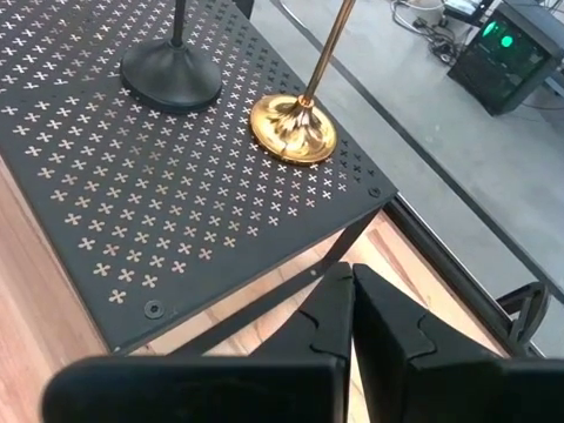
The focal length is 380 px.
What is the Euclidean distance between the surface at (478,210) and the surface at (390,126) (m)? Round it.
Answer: 0.6
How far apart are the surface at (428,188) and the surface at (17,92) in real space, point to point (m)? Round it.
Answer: 1.8
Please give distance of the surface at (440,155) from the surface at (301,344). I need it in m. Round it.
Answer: 2.2
